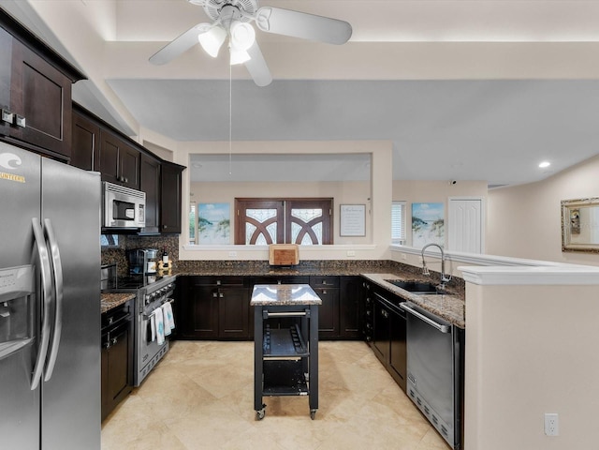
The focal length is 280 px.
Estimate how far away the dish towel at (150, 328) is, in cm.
265.1
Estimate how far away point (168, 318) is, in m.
2.955
